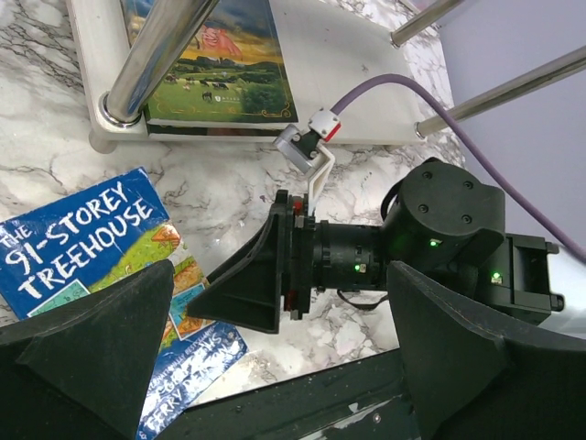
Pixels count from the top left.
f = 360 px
Operator: Estimate how far from the lens the spot at pixel [363, 191] is.
[A] 0.197 m [B] 0.947 m [C] 0.561 m [D] 0.333 m
Robot: C
Operator: If you stretched a string from the spot at pixel [533, 98] straight to the spot at pixel [274, 13], how long would it be?
[A] 0.636 m [B] 0.334 m
Robot: A
Operator: Depth to the spot at pixel [274, 13], please.
[A] 0.271 m [B] 0.978 m [C] 0.638 m [D] 0.416 m
Robot: D
Operator: Give me the direct distance from the spot at pixel [114, 93] to the spot at pixel [44, 141].
[A] 0.031 m [B] 0.055 m [C] 0.097 m [D] 0.018 m
Robot: C
Operator: Where along the depth axis is the spot at pixel [533, 98], counting from the camera?
[A] 0.760 m [B] 1.385 m [C] 4.591 m [D] 2.521 m
Robot: A
Operator: what is distance between the spot at pixel [69, 383] and the spot at pixel [76, 379]
Robot: 0.003 m
Operator: How far off is the spot at pixel [69, 383] from whoever took this picture?
[A] 0.151 m [B] 0.081 m
Robot: B
Operator: whats closer to the camera the spot at pixel [76, 379] or the spot at pixel [44, 141]
[A] the spot at pixel [44, 141] [B] the spot at pixel [76, 379]
Robot: B
